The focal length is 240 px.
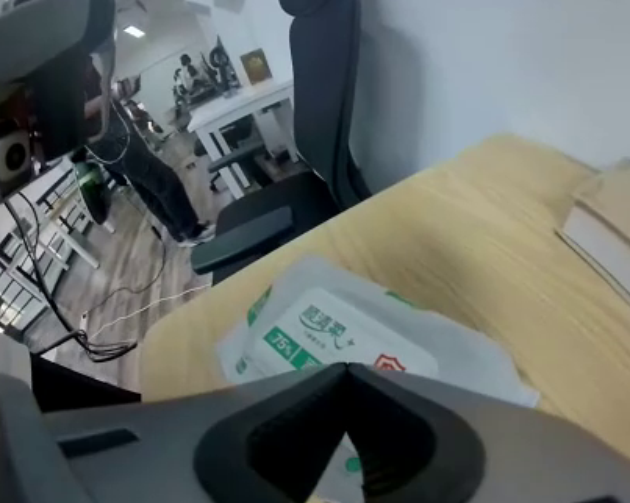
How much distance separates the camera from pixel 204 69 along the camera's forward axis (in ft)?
9.920

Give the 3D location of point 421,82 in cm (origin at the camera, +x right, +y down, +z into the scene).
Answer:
(21.7, -37.0, 41.0)

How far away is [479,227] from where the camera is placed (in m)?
0.200

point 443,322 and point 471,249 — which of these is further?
point 471,249

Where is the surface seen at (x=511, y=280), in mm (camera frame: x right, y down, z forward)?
(162, 25, 155)

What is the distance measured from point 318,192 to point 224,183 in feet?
6.633

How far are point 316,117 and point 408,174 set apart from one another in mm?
309

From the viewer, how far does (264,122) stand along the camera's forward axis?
2.174 m

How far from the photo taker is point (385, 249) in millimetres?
227

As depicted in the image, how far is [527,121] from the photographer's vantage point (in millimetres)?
245

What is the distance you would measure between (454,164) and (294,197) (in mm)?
652

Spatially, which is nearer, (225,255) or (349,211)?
(349,211)

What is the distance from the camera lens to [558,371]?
3.92 inches

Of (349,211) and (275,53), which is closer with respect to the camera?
(349,211)

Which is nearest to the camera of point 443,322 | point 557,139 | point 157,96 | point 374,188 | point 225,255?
point 443,322

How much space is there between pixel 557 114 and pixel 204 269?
2.205ft

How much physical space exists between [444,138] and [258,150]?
0.732 meters

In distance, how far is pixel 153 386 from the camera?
218 mm

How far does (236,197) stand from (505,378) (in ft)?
4.880

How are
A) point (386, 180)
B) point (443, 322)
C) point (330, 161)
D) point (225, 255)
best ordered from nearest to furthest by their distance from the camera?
point (443, 322)
point (225, 255)
point (330, 161)
point (386, 180)

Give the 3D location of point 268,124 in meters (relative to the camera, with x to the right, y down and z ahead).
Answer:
(-0.489, -1.249, 2.186)

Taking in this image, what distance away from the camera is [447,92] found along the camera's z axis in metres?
0.363

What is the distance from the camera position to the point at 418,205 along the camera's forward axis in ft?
0.818
